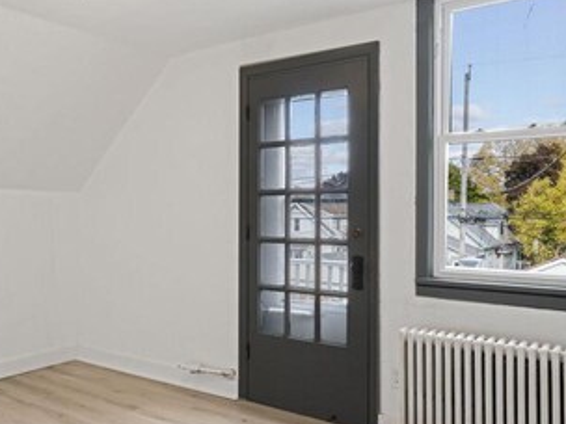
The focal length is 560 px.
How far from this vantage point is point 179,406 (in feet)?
12.5

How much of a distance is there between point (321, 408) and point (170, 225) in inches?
70.3

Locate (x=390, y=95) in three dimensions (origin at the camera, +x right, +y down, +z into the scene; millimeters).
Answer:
(629, -688, 3311)

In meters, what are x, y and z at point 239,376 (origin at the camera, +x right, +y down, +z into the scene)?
(-0.31, 1.16, 3.94)

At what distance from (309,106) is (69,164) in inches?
89.2

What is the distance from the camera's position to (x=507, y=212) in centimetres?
304

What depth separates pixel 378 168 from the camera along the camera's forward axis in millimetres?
3349

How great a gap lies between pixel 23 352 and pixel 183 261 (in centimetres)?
165

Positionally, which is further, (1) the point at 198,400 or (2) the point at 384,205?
(1) the point at 198,400

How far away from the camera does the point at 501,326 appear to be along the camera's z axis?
9.66ft

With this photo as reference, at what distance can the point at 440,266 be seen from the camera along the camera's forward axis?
127 inches

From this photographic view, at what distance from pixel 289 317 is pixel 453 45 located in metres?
1.97

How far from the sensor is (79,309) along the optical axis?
5020mm

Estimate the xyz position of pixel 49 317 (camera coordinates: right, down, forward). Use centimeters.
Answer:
(-205, 92, 485)

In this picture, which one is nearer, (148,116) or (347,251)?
(347,251)

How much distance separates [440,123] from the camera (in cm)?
322

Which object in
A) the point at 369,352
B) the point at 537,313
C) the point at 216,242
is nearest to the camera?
the point at 537,313

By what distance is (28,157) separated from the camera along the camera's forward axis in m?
4.36

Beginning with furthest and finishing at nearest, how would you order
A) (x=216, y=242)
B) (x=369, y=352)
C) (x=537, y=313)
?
1. (x=216, y=242)
2. (x=369, y=352)
3. (x=537, y=313)

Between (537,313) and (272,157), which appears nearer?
(537,313)

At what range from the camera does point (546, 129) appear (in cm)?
289

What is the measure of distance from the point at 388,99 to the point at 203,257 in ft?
5.86

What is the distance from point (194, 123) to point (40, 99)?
111cm
